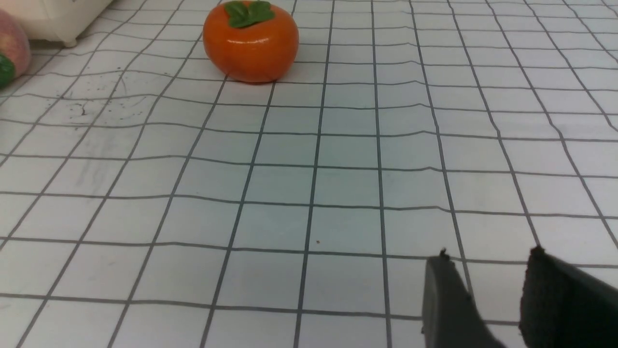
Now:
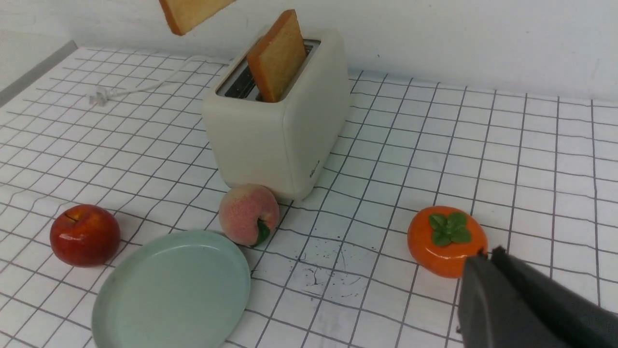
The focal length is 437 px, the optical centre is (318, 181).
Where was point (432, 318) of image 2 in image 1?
[242, 120]
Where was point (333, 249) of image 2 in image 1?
[111, 80]
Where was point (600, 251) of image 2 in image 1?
[422, 46]
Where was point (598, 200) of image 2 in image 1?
[416, 14]
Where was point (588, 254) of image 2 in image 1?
[410, 50]
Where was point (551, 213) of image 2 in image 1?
[370, 28]
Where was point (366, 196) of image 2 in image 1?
[160, 37]
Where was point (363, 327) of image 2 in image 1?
[148, 138]
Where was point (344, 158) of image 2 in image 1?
[134, 12]
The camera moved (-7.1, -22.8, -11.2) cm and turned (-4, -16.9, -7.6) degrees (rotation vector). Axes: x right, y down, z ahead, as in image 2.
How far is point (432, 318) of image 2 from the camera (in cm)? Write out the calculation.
Same point in image 1: (242, 120)
Lens distortion: small
Without the rotation = (242, 120) rotated by (4, 16.9, 7.6) degrees = (382, 88)
Disparity in y = 88 - 318 = -230 px
Pixels from centre = 88 - 181 = -93 px
Depth = (focal length * move down - pixels from centre * move ahead) / disparity = (437 * (-22.8) - (-93) * (-11.2)) / (-230) = (-9963.6 - 1041.6) / (-230) = -11005.2 / (-230) = 47.8 cm
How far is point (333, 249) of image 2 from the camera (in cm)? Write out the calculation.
Same point in image 1: (111, 80)
Lens distortion: small
Without the rotation = (111, 80) rotated by (4, 16.9, 7.6) degrees = (266, 40)
Disparity in y = 40 - 249 = -209 px
Pixels from centre = 40 - 181 = -141 px
Depth = (focal length * move down - pixels from centre * move ahead) / disparity = (437 * (-22.8) - (-141) * (-11.2)) / (-209) = (-9963.6 - 1579.2) / (-209) = -11542.8 / (-209) = 55.2 cm
